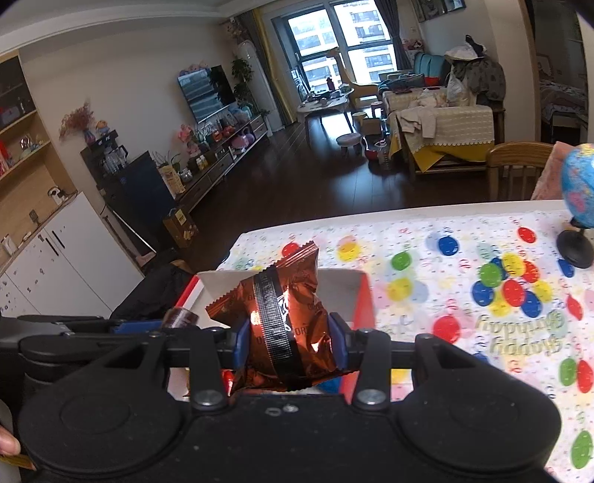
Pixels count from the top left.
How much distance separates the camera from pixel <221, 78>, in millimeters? Approx. 3481mm
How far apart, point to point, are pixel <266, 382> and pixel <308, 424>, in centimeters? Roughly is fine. Approx. 8cm
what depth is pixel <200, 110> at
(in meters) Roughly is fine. Approx. 3.14m
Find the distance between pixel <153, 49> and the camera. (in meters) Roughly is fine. Approx. 2.27m
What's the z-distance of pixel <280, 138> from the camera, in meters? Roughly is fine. Approx. 4.04m
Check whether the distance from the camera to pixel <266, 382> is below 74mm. No
